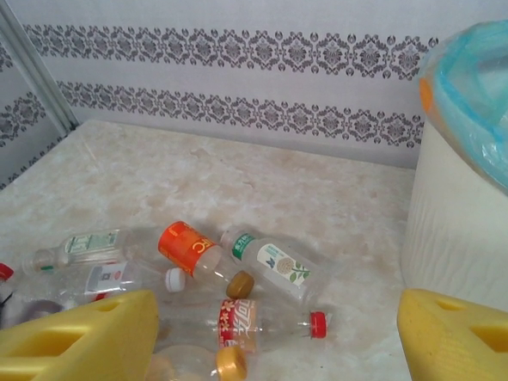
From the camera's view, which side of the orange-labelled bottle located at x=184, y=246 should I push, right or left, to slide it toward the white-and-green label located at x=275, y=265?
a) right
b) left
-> b
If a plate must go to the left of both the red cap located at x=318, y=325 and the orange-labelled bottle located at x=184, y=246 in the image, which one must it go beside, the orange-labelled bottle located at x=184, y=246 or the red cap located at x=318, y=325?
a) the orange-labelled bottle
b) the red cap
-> a
